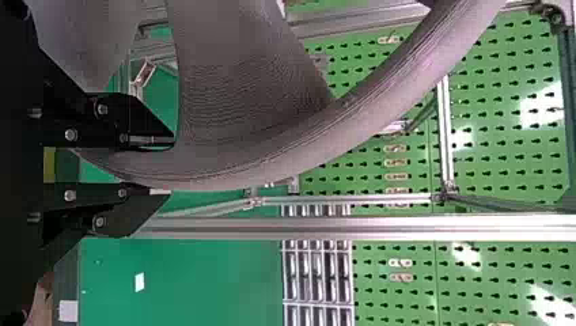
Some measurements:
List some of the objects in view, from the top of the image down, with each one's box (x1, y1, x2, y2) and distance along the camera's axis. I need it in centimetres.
metal grid rack: [130, 0, 576, 326]; 23.7 cm
green perforated pegboard: [300, 12, 576, 326]; 96.1 cm
aluminum profile frame: [134, 212, 576, 242]; 22.5 cm

